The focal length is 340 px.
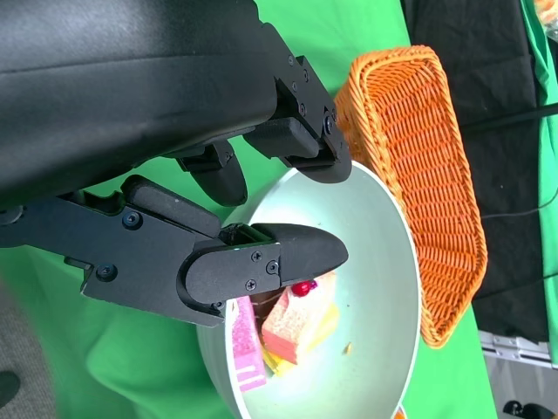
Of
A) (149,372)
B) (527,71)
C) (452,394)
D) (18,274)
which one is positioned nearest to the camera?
(18,274)

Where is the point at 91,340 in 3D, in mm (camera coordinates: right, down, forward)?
(-123, 83, 214)

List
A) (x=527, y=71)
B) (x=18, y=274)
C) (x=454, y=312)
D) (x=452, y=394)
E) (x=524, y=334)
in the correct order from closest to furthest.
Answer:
(x=18, y=274), (x=454, y=312), (x=452, y=394), (x=527, y=71), (x=524, y=334)

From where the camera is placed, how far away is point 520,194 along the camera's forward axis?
0.863m

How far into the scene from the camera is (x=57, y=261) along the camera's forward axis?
0.206 m

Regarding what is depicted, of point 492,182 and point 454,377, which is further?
point 492,182

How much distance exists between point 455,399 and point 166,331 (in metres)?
0.508

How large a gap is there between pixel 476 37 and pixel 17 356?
4.050 ft

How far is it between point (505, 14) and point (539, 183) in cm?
40.2

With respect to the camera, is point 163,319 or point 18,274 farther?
point 163,319

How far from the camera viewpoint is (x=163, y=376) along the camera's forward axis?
240 millimetres

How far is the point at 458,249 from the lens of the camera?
44.3cm

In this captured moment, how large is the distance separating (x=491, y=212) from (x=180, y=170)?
3.031 feet

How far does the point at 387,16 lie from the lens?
0.491m

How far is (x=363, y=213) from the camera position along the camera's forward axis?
30.0 cm

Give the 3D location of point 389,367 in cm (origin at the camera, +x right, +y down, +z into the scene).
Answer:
(9.0, 13.5, 29.1)

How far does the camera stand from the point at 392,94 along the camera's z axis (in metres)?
0.440

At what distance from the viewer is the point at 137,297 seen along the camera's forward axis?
82mm

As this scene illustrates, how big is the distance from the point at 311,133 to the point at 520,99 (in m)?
0.885

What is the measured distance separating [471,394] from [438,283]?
0.303 m

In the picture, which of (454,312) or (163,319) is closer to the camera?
(163,319)

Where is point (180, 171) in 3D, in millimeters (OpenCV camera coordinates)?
(-81, -30, 263)

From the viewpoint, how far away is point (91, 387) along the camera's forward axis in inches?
8.36
